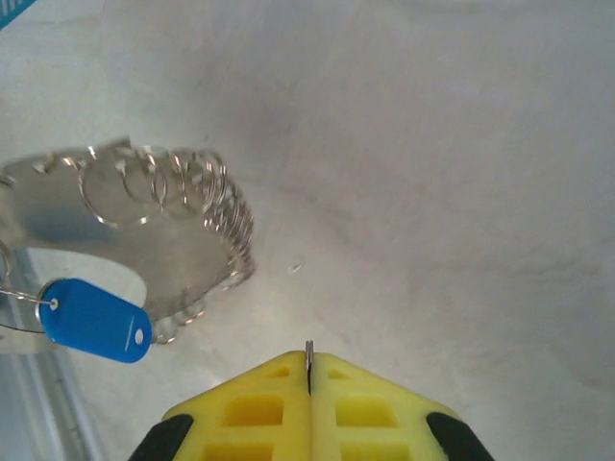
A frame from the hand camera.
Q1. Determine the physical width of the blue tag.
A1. 1.9 cm

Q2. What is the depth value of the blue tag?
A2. 11.6 cm

